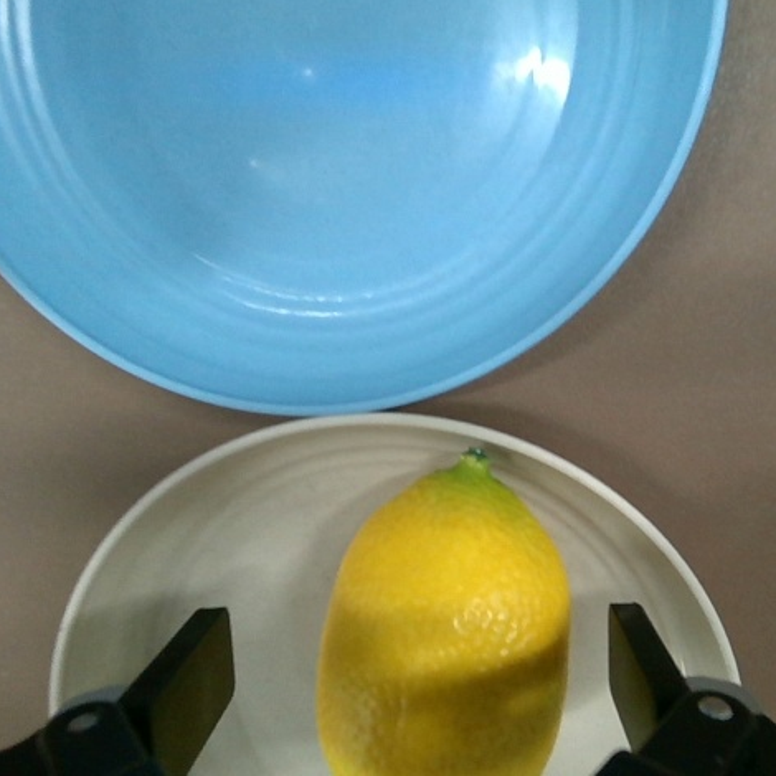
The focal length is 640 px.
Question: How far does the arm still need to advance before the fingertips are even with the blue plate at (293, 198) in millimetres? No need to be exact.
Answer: 20 millimeters

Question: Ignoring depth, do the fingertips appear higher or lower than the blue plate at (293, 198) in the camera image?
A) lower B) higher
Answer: A

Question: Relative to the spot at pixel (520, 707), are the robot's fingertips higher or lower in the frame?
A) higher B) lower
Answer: A

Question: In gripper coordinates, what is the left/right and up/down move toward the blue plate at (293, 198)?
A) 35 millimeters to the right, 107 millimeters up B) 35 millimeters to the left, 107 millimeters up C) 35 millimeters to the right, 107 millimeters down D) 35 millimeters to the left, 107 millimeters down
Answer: B

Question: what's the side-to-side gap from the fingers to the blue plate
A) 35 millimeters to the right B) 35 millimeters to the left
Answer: B

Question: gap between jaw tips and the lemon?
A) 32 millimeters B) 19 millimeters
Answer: A

